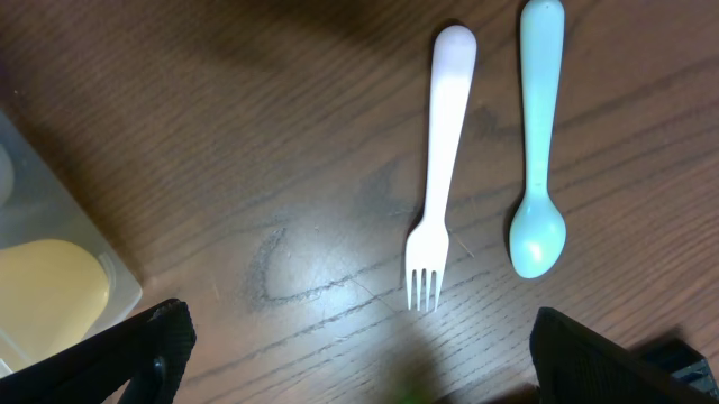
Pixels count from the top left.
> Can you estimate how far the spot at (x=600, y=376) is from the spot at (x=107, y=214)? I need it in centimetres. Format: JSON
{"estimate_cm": 24.4}
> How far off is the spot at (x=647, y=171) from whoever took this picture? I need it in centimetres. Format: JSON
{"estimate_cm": 21.3}
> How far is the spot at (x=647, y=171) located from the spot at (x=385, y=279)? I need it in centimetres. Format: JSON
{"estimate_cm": 16.8}
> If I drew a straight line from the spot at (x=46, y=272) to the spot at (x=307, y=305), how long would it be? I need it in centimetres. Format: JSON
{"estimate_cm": 14.1}
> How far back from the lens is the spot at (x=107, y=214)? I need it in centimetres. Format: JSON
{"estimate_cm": 21.4}
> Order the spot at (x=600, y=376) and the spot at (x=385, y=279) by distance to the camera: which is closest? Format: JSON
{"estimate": "spot at (x=600, y=376)"}
